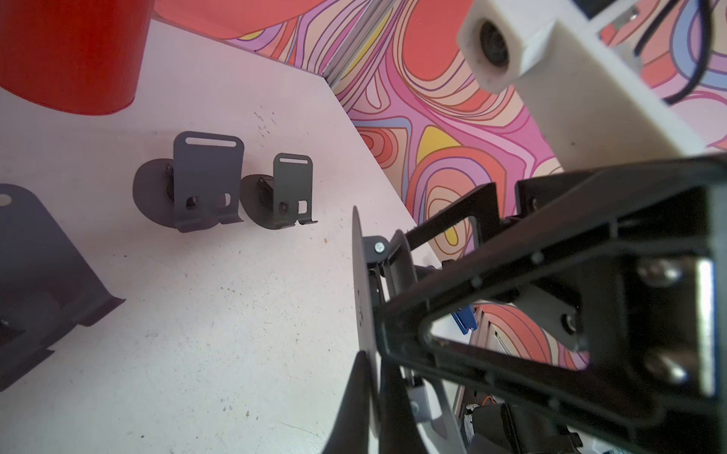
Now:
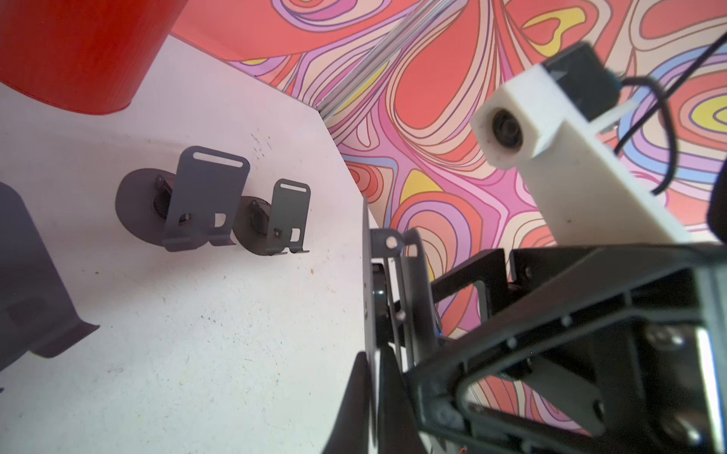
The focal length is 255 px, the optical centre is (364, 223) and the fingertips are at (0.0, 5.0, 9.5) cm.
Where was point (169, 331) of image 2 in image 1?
[194, 301]
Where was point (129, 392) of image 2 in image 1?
[165, 351]
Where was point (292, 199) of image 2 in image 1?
[295, 173]
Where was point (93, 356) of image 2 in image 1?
[131, 324]
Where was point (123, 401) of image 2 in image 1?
[161, 359]
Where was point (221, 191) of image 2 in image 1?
[220, 172]
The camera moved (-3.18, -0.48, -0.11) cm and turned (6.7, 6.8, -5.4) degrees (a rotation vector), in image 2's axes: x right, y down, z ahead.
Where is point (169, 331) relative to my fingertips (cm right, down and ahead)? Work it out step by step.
In image 1: (194, 301)
Lens distortion: small
Without the rotation = (194, 301) rotated by (-6.7, -6.8, 5.4) degrees = (128, 324)
Parallax in x = 128 - 169 = -41 px
Pixels from centre = 128 - 364 = -236 px
Depth = (focal length * move right - pixels from centre * move ahead) / parallax = (255 * (-3.18) - (-236) * (-0.11)) / (-41) = (-810.9 - 25.96) / (-41) = -836.86 / (-41) = 20.4 cm
Right of the camera ≈ -15.7 cm
Down from the camera ≈ 8.1 cm
From the fingertips = (right, down, depth) - fingertips = (-15.7, 8.1, 20.4) - (0.0, 5.0, 9.5) = (-15.7, 3.1, 10.9) cm
Is that point where the fingertips would close? no
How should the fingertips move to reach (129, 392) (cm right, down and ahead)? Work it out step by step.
In image 1: (165, 351)
Lens distortion: small
Without the rotation = (165, 351) rotated by (-6.7, -6.8, 5.4) degrees = (78, 384)
Parallax in x = 78 - 129 = -51 px
Pixels from centre = 78 - 364 = -286 px
Depth = (focal length * move right - pixels from centre * move ahead) / parallax = (255 * (-3.18) - (-286) * (-0.11)) / (-51) = (-810.9 - 31.46) / (-51) = -842.36 / (-51) = 16.5 cm
Right of the camera ≈ -15.3 cm
Down from the camera ≈ 10.3 cm
From the fingertips = (right, down, depth) - fingertips = (-15.3, 10.3, 16.5) - (0.0, 5.0, 9.5) = (-15.3, 5.3, 7.0) cm
Is that point where the fingertips would close? no
